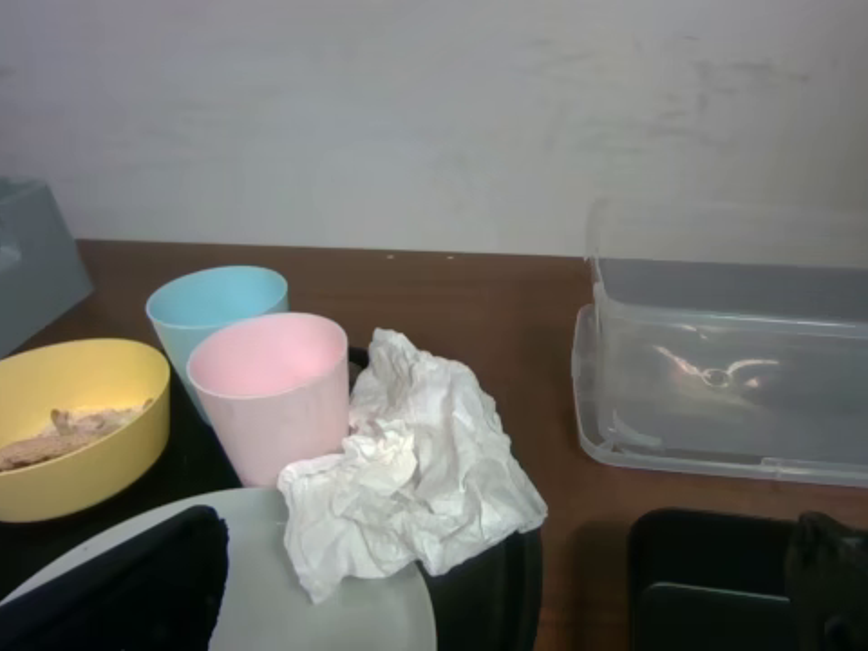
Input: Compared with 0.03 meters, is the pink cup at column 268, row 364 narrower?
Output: no
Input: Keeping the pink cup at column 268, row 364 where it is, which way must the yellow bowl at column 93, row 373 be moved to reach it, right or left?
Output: right
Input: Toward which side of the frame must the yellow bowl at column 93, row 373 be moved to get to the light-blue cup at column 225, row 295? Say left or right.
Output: right
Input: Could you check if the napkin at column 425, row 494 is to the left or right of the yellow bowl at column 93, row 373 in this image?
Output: right
